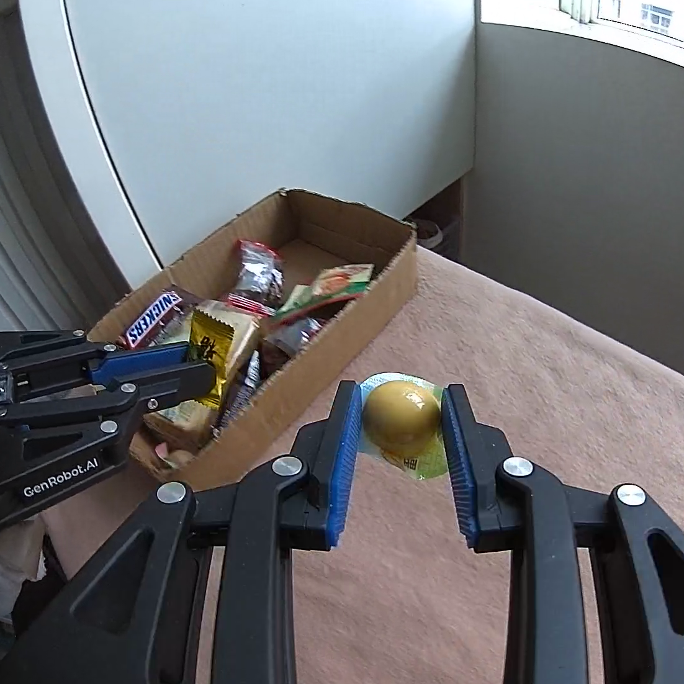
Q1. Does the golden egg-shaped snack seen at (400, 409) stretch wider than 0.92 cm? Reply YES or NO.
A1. YES

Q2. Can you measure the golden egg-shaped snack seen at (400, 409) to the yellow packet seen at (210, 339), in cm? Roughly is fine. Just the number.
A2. 11

